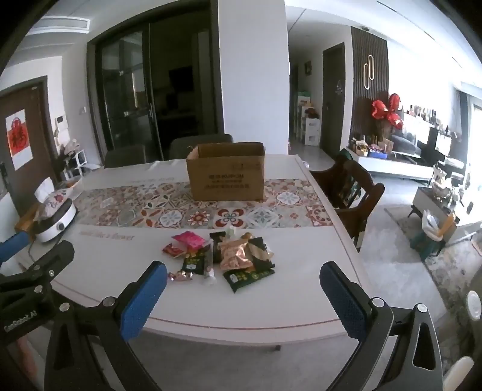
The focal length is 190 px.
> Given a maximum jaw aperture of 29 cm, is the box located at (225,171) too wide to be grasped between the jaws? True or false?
False.
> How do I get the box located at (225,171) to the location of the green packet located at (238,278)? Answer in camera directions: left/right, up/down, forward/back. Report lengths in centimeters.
right: 4.4; down: 24.2; back: 18.9
